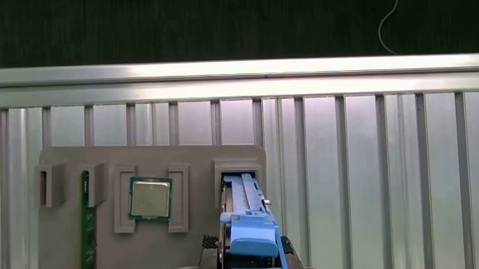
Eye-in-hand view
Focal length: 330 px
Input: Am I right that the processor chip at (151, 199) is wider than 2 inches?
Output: No
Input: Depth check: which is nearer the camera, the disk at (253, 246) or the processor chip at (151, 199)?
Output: The disk
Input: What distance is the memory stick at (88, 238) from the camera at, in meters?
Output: Around 0.280 meters
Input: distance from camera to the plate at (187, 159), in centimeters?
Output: Around 29.8 centimeters
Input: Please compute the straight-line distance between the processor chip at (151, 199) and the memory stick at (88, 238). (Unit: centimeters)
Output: Around 6.3 centimeters
